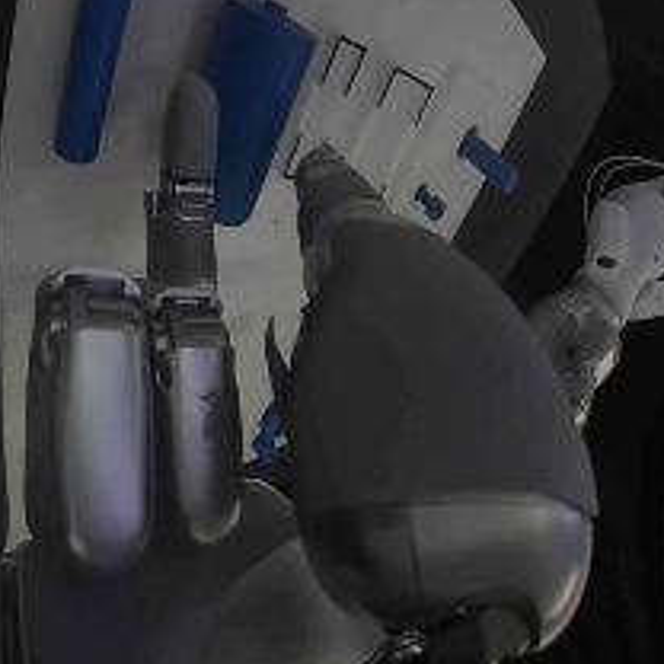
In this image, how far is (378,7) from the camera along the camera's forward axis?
172mm

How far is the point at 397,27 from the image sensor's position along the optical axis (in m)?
0.188

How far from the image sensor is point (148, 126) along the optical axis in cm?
13.2

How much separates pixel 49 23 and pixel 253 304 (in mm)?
156

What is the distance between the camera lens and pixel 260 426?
37.3 cm

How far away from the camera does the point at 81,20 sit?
0.085 m

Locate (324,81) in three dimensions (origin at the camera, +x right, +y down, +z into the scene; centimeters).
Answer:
(-0.1, -8.0, 15.9)

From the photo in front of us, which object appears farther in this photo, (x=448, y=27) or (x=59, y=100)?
(x=448, y=27)

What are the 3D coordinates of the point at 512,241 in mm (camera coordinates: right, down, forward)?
(275, -101, 622)

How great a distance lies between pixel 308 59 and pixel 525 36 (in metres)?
0.257

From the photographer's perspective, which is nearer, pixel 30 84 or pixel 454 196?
pixel 30 84

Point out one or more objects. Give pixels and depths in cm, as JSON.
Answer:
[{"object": "blue block", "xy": [256, 59], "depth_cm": 11.4}, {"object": "blue bar", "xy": [90, 52], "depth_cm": 8.9}]

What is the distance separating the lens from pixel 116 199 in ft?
0.461

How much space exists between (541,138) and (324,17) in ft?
1.324

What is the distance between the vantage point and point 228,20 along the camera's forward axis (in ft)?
0.368

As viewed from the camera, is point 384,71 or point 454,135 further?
point 454,135

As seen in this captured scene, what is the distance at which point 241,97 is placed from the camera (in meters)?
0.119

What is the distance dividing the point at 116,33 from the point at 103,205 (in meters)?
0.061
